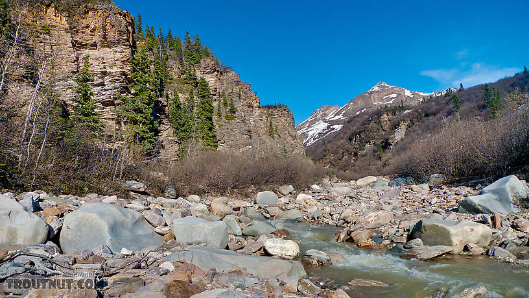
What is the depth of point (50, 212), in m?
5.383
